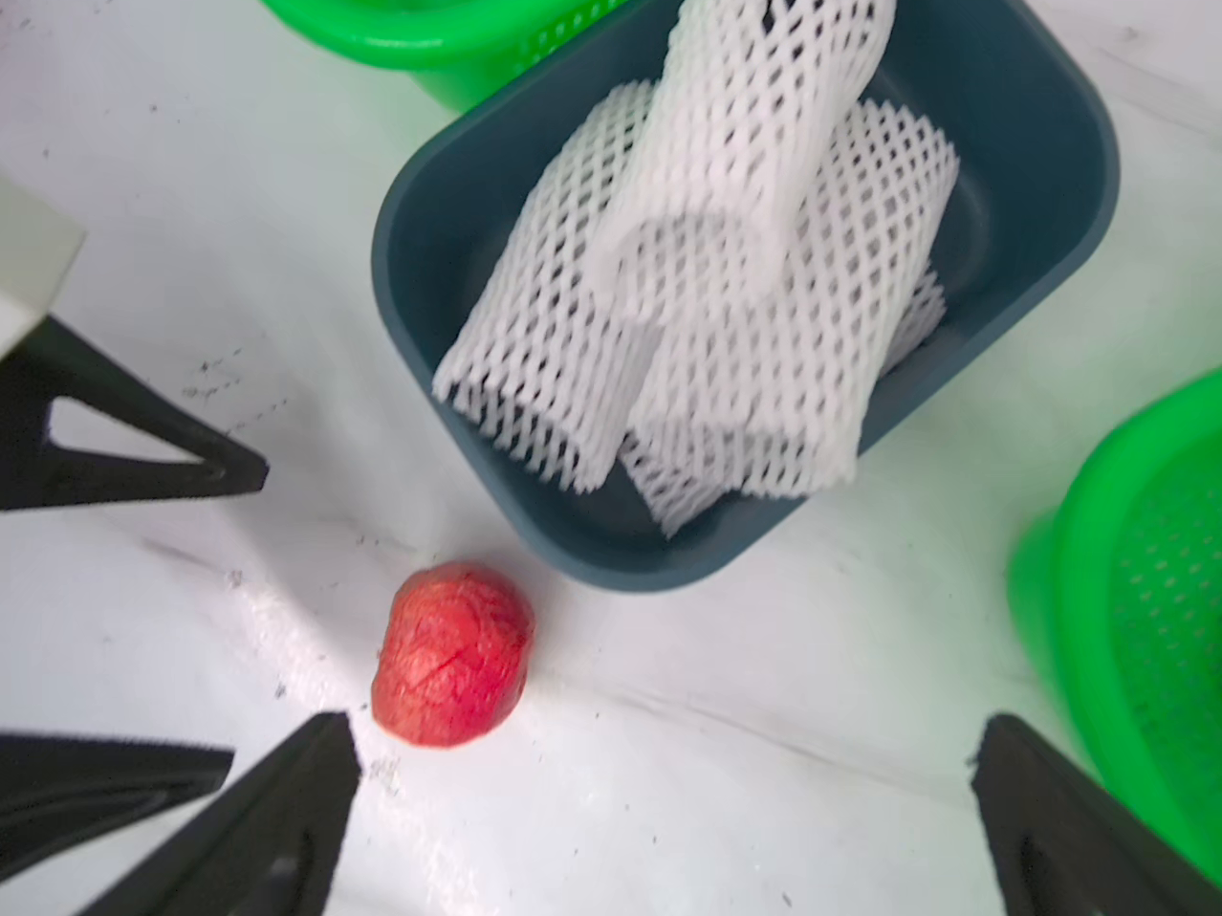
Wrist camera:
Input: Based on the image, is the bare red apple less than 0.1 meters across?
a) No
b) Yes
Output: b)
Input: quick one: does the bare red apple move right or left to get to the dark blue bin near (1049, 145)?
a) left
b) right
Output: b)
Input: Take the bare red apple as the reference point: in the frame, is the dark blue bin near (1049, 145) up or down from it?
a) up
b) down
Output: a)
